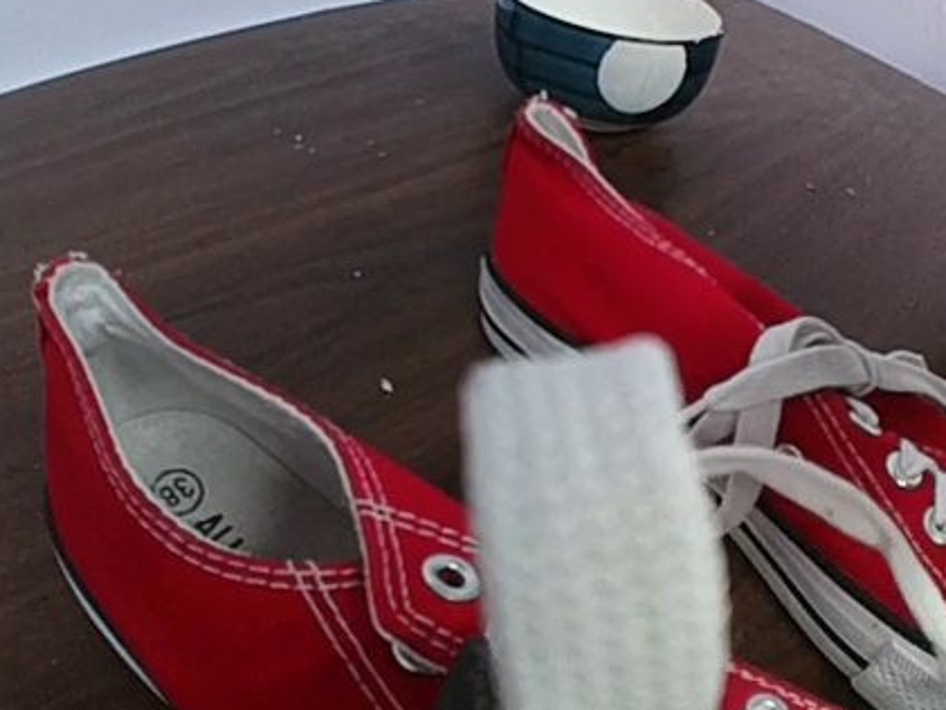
Q1. If this photo were mirrored side-to-side, on which side of centre would the insole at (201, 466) be: left or right?
A1. Right

Q2. With one ping from a sonar on the camera, would it pick up the echo off the shoe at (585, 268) before the one off the insole?
A2. No

Q3. In the camera view, which side of the insole, right or left, faces toward the gripper?
A3. Right

Q4. By the rule that equal-sized things look smaller with distance, which of two equal-sized objects at these positions would seem smallest, the shoe or the insole?
A4. The shoe

